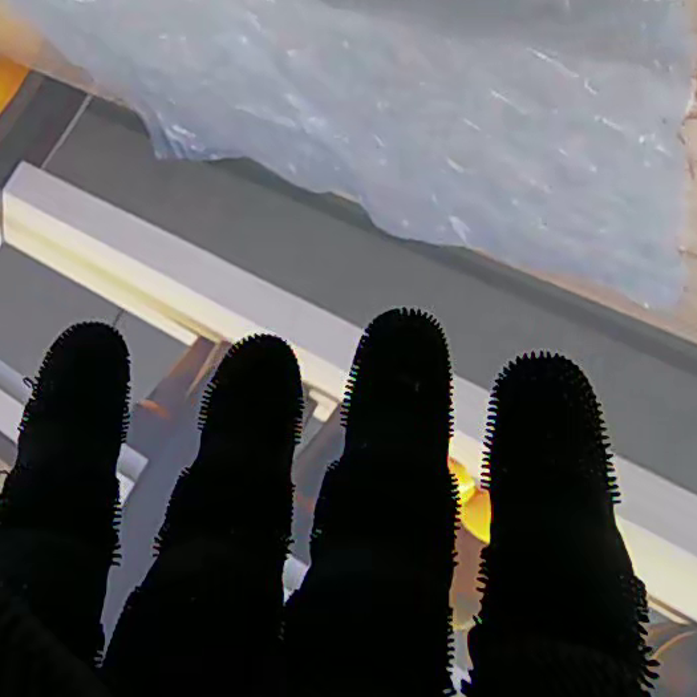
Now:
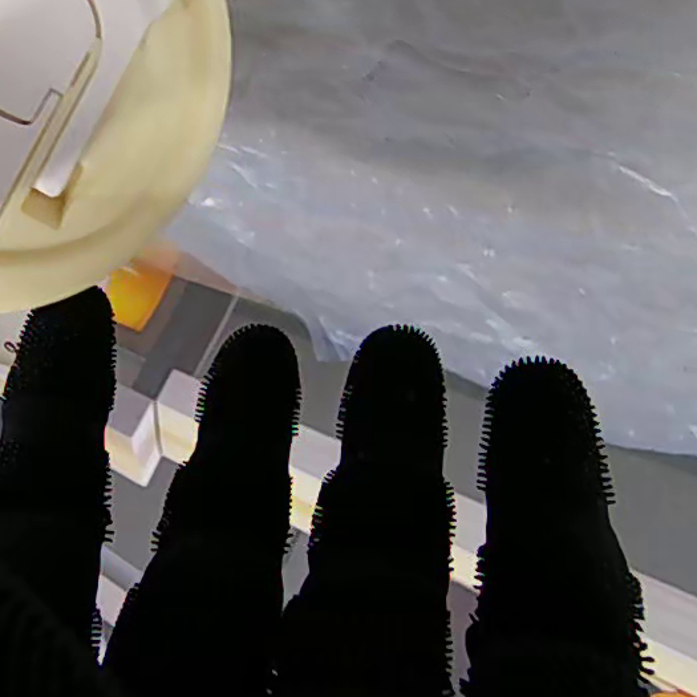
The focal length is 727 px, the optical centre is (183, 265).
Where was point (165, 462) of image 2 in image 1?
[6, 248]
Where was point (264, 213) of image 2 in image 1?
out of view
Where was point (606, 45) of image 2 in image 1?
out of view
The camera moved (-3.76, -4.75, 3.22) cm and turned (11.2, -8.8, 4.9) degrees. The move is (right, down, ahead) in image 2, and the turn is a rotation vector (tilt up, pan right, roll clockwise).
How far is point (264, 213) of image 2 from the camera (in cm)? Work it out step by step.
Same point in image 1: out of view, so can't triangulate
Depth ~ 33.2 cm
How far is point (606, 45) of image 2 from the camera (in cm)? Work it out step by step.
Same point in image 1: out of view, so can't triangulate
Depth ~ 12.9 cm
